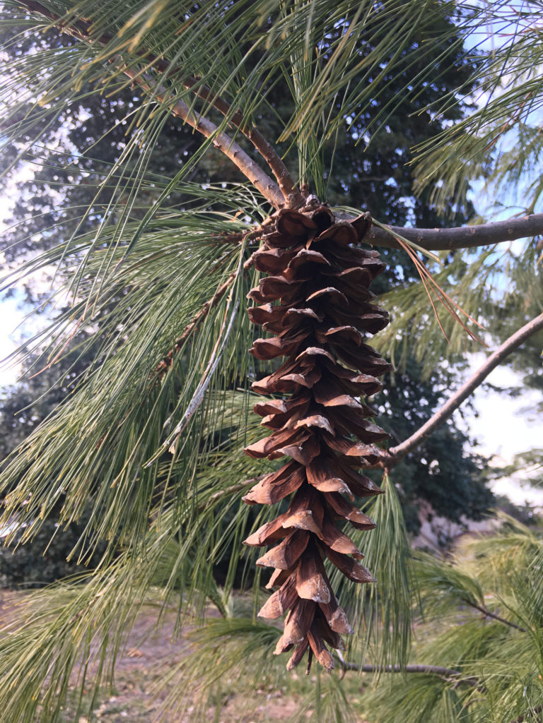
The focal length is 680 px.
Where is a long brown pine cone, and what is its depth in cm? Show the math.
Pixel: (315, 416)
Edge pixels: (308, 665), (319, 206)
Apparent span = sqrt((319 - 308)^2 + (665 - 206)^2) = 459 px
Physical span: about 21.5 cm
Depth = focal length * physical span / apparent span = 680 * 21.5 / 459 = 31.9 cm
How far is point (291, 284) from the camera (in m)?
0.329
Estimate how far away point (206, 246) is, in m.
0.404
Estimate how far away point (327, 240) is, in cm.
33.3
